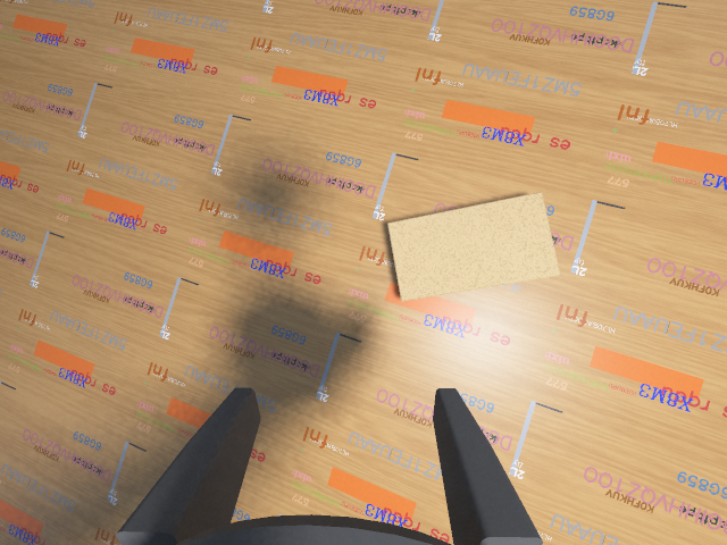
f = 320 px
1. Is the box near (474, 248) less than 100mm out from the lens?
No
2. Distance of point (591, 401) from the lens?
246mm
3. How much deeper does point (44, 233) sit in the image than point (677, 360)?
103mm
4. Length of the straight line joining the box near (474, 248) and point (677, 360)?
171mm
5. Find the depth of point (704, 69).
247mm
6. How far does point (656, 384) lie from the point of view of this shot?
240mm
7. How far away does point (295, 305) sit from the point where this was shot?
290mm
